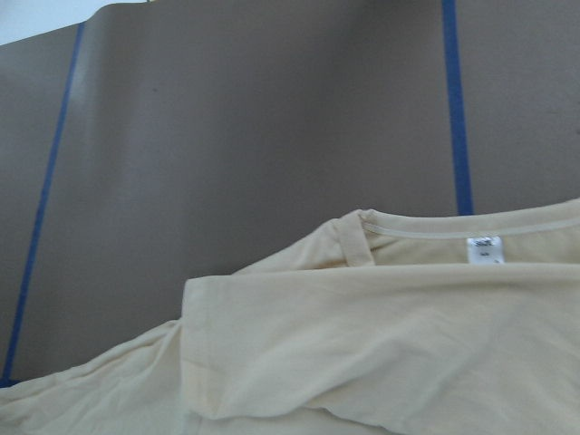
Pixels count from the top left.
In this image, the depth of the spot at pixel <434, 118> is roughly 31 cm.
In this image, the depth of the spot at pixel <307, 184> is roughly 34 cm.
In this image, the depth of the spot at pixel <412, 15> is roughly 34 cm.
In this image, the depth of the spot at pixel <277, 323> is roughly 31 cm.
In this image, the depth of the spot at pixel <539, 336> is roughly 25 cm.
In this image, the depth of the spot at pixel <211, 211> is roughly 36 cm.
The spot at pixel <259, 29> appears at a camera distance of 40 cm.
